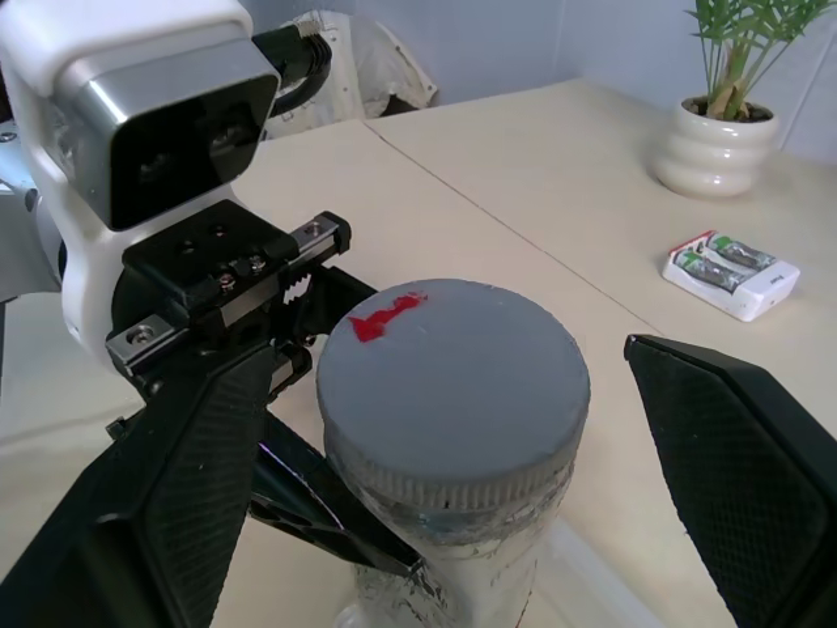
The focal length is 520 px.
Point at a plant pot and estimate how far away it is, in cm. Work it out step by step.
Pixel: (708, 157)
Edges: (708, 197), (717, 120)
Size in the image = sqrt((717 - 708)^2 + (197 - 120)^2) = 78 px
Actual size: about 7.5 cm
Distance from the camera = focal length * actual size / size in the image = 520 * 7.5 / 78 = 50.0 cm
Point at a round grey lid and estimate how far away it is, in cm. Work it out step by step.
Pixel: (454, 385)
Edges: (318, 395), (589, 395)
Size in the image = 589 - 318 = 271 px
Actual size: about 4.8 cm
Distance from the camera = focal length * actual size / size in the image = 520 * 4.8 / 271 = 9.2 cm
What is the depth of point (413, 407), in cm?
8.7
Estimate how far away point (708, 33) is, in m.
0.506
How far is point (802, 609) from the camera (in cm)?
6.1
